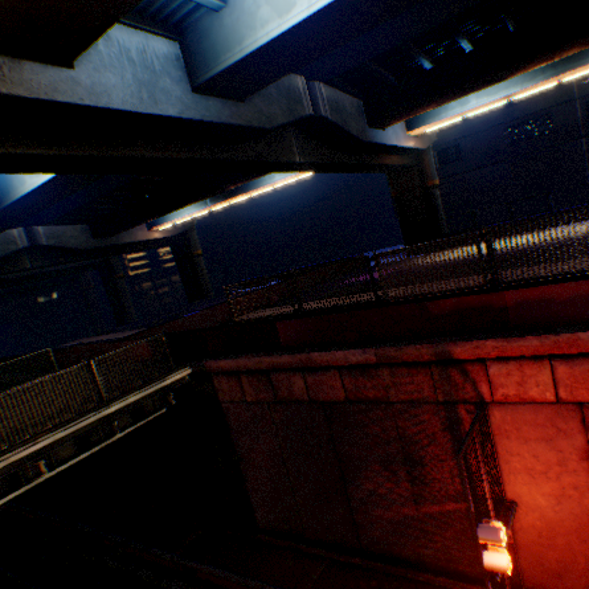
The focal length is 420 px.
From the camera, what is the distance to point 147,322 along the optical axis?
3386 cm

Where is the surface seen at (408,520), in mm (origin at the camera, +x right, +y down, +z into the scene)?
(2968, 5861, 10678)

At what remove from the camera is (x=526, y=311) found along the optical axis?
26.4 ft

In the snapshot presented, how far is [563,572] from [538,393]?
4167 millimetres

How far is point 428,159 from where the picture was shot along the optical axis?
96.2 feet

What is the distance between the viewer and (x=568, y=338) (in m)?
7.38

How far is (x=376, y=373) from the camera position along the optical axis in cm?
1014

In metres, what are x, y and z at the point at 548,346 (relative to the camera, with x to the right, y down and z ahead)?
(4.78, 0.97, 7.61)

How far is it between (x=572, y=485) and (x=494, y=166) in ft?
113

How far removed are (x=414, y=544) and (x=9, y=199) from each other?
2071cm

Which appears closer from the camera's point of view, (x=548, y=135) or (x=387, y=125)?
(x=387, y=125)

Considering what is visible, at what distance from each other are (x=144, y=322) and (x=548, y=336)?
3162 cm

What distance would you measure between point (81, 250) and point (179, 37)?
2851 cm

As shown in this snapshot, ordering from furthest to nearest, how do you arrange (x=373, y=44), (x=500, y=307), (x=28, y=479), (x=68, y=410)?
(x=373, y=44) → (x=68, y=410) → (x=28, y=479) → (x=500, y=307)

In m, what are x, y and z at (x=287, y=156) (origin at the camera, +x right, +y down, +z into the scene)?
(-0.21, -5.66, 17.62)

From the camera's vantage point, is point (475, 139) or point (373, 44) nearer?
point (373, 44)

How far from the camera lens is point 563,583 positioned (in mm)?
8690

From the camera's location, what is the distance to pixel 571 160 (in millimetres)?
33069

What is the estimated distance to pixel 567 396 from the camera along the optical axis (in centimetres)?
776

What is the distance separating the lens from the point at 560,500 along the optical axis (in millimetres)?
8343

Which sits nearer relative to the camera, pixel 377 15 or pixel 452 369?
pixel 452 369

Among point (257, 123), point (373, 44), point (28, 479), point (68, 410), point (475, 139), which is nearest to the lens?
point (28, 479)

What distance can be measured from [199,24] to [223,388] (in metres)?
10.3
